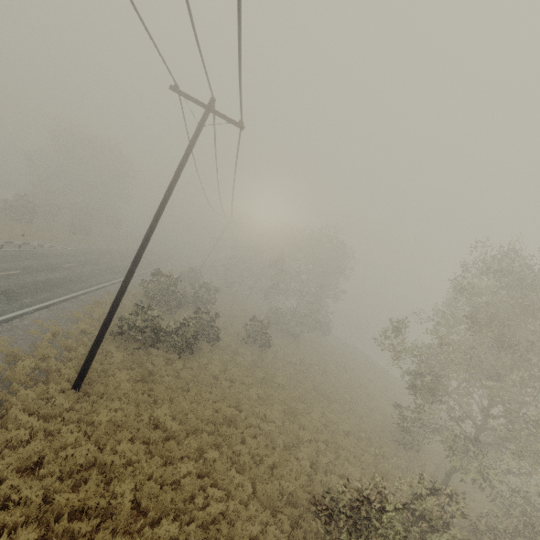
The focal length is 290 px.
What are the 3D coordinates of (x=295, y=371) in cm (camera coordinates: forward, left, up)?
(2514, -221, -884)

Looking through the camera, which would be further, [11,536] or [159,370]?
[159,370]

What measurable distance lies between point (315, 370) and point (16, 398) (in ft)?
70.7

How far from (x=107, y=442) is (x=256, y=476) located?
5.41m

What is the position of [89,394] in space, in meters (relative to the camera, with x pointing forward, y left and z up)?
(11.35, 7.08, -4.93)

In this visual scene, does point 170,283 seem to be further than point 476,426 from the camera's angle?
Yes

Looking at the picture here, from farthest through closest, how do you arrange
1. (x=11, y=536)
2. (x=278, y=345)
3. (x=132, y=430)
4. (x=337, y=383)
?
(x=278, y=345) > (x=337, y=383) > (x=132, y=430) > (x=11, y=536)

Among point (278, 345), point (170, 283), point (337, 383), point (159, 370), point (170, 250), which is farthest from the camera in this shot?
point (170, 250)

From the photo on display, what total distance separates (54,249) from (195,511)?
29458 mm

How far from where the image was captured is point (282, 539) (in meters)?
8.65

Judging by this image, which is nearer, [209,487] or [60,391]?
[209,487]

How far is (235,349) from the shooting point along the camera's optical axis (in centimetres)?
2387

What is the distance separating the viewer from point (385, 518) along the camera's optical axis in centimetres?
858

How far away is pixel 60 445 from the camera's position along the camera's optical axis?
27.7 feet

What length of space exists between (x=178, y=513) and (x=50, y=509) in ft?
10.3

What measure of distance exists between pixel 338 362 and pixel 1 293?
31517 mm

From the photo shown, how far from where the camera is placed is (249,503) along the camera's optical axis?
9683 mm

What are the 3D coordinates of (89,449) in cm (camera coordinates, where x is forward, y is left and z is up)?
(871, 546, -547)

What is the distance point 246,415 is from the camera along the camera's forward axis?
14.5 m

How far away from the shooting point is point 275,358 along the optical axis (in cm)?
2707

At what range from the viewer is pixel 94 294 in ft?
73.0

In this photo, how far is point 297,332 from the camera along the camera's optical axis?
3490 cm

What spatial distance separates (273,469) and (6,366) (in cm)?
1114
